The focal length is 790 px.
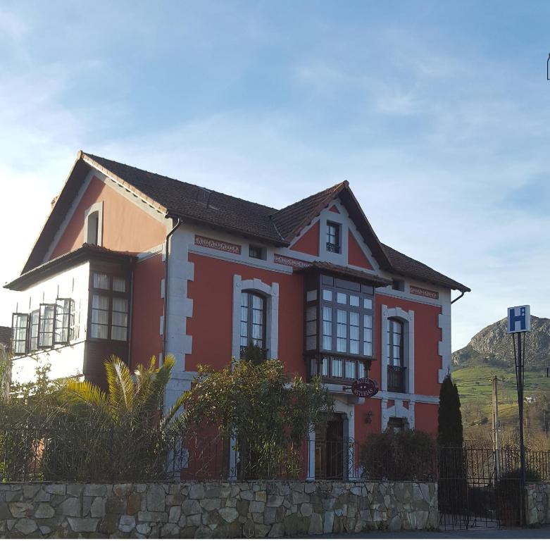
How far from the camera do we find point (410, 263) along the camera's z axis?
27.4 metres

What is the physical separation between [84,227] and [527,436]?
44219 mm

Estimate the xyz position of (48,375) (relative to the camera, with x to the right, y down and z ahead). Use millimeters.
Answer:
(-6206, 2871, 21703)

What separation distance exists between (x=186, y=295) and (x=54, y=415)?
252 inches

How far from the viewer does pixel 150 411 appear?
17.2m

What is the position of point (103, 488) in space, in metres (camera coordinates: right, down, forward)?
(-2.88, 3.65, 13.24)

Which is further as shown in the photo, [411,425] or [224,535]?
[411,425]

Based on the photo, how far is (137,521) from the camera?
13453mm

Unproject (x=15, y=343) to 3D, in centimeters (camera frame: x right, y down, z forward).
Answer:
(-782, 220, 2384)

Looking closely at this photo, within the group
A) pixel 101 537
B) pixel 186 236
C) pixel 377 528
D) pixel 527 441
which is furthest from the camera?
pixel 527 441

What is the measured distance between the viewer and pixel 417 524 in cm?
1744

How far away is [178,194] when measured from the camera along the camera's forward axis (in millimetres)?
22844

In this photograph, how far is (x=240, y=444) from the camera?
52.9 feet

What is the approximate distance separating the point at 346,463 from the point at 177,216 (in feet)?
24.4

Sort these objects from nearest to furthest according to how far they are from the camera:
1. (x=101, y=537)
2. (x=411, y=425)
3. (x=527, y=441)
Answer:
(x=101, y=537) < (x=411, y=425) < (x=527, y=441)

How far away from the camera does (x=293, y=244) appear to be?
23.1 metres

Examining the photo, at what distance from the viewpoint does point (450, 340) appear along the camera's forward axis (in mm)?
27609

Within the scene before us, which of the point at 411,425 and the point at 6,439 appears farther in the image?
the point at 411,425

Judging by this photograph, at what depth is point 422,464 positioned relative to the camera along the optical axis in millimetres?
18766

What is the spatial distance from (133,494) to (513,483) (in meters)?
10.6

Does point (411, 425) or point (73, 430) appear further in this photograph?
point (411, 425)

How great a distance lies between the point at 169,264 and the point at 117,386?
3.59 metres

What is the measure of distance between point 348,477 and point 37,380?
28.2 ft
